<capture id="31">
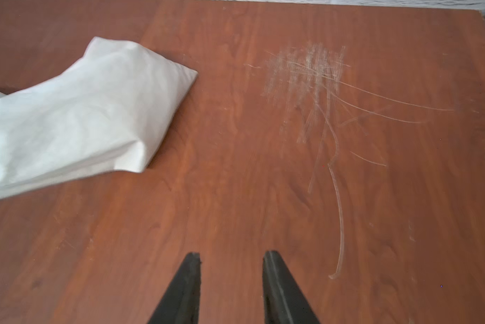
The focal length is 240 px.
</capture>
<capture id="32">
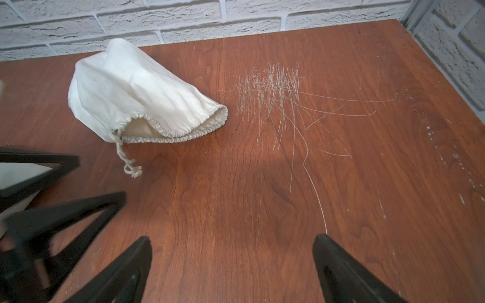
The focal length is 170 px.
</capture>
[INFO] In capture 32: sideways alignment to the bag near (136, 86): Left: 15.2 cm.
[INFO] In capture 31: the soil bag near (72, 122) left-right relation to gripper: Left.
